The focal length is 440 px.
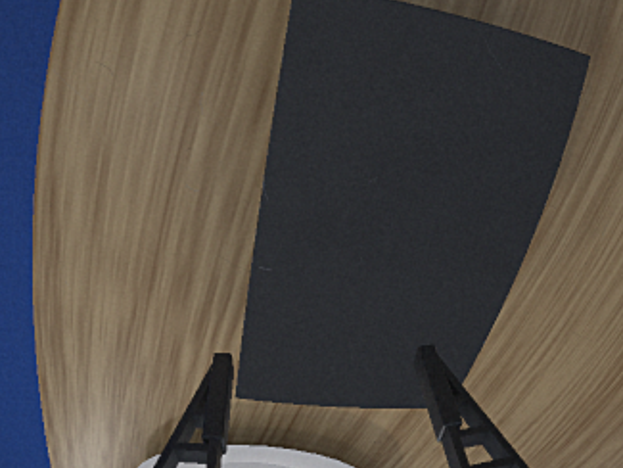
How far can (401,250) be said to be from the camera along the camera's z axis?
17.4 cm

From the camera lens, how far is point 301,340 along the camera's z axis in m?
0.195

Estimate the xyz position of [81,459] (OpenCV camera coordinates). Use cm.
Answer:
(-21.3, 22.4, 35.0)

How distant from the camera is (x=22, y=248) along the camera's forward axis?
1.225m

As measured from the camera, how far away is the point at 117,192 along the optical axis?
0.711ft

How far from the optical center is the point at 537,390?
0.322 m

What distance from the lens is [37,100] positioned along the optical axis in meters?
0.998

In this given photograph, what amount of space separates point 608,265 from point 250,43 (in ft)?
0.892

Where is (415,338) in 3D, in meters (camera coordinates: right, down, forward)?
(0.047, 0.049, 0.199)

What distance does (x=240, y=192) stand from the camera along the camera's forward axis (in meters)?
0.220

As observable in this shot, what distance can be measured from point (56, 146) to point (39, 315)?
5.00 inches

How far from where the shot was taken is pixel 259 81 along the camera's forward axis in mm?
193
